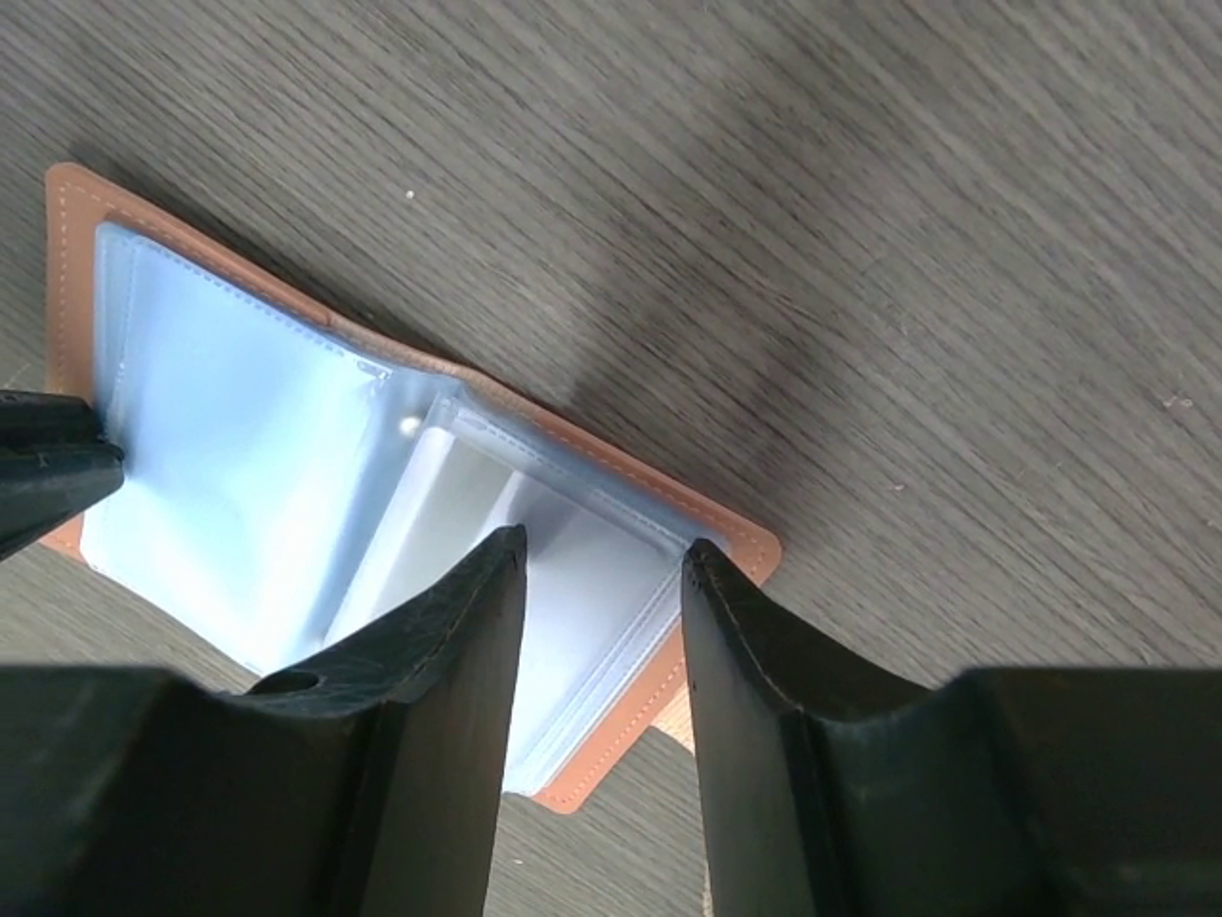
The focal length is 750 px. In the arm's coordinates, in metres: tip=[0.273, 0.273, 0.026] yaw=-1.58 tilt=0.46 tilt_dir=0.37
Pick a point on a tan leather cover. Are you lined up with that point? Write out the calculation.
Tan leather cover: pixel (83, 199)
Going straight down, the gripper lands at: (606, 529)
Error right in the picture ≈ -0.102 m
Error up in the picture ≈ 0.064 m
Picture right, in the arm's axes = (cos(yaw), sin(yaw)) = (cos(-1.58), sin(-1.58)) = (-0.009, -1.000)
Picture up, in the arm's axes = (-sin(yaw), cos(yaw)) = (1.000, -0.009)
Move = error right × picture right + error up × picture up = -0.102 × (-0.009, -1.000) + 0.064 × (1.000, -0.009) = (0.065, 0.101) m
Target = tip + move = (0.273, 0.273) + (0.065, 0.101) = (0.338, 0.374) m
Distance to move = √(0.065² + 0.101²) = 0.120 m
Lined up (within 0.02 m)? 0.120 ≥ 0.02, so no
